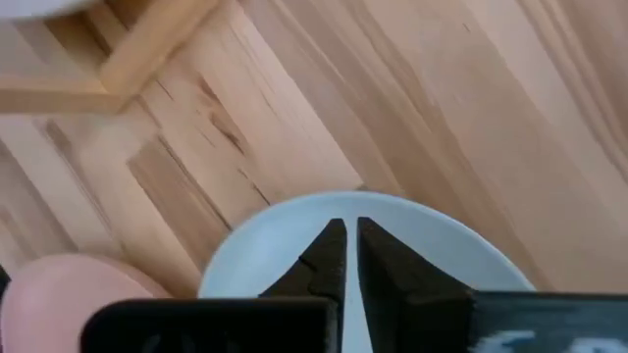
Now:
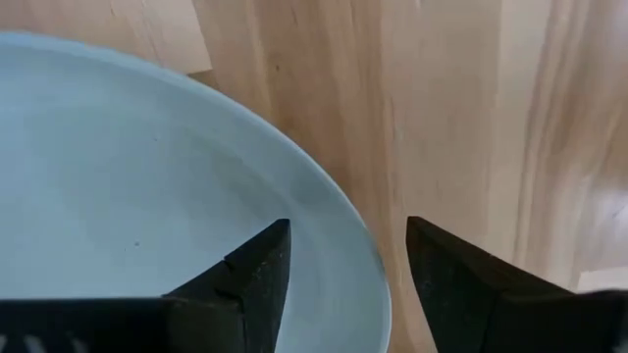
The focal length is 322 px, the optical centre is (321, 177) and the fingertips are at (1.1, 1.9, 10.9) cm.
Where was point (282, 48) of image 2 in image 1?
[394, 155]
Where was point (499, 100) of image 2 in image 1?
[552, 125]
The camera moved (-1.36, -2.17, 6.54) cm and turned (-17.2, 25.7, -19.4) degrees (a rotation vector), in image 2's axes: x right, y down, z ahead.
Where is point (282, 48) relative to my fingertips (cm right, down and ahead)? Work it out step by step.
In image 1: (394, 155)
Lens distortion: small
Corrected for the turn = (394, 155) rotated by (17.2, -25.7, 19.4) degrees = (270, 56)
Parallax in x = 270 - 282 = -12 px
Pixels from centre = 270 - 321 = -51 px
Depth = (focal length * move right - pixels from centre * move ahead) / parallax = (322 * (-1.36) - (-51) * 6.54) / (-12) = (-437.92 - (-333.54)) / (-12) = -104.38 / (-12) = 8.7 cm
Right of the camera = (x - centre x) * depth / focal length = (282 - 321) * 8.7 / 322 = -1.1 cm
Down from the camera = (y - centre y) * depth / focal length = (48 - 177) * 8.7 / 322 = -3.5 cm
From the fingertips = (right, down, depth) - fingertips = (-1.1, -3.5, 8.7) - (1.1, 1.9, 10.9) = (-2.2, -5.4, -2.2) cm
Between the fingers? no
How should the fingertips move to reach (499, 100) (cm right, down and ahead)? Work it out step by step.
In image 1: (552, 125)
Lens distortion: small
Corrected for the turn = (552, 125) rotated by (17.2, -25.7, 19.4) degrees = (404, 89)
Parallax in x = 404 - 499 = -95 px
Pixels from centre = 404 - 321 = 83 px
Depth = (focal length * move right - pixels from centre * move ahead) / parallax = (322 * (-1.36) - 83 * 6.54) / (-95) = (-437.92 - 542.82) / (-95) = -980.74 / (-95) = 10.3 cm
Right of the camera = (x - centre x) * depth / focal length = (499 - 321) * 10.3 / 322 = 5.7 cm
Down from the camera = (y - centre y) * depth / focal length = (100 - 177) * 10.3 / 322 = -2.5 cm
From the fingertips = (right, down, depth) - fingertips = (5.7, -2.5, 10.3) - (1.1, 1.9, 10.9) = (4.6, -4.4, -0.6) cm
Between the fingers? no
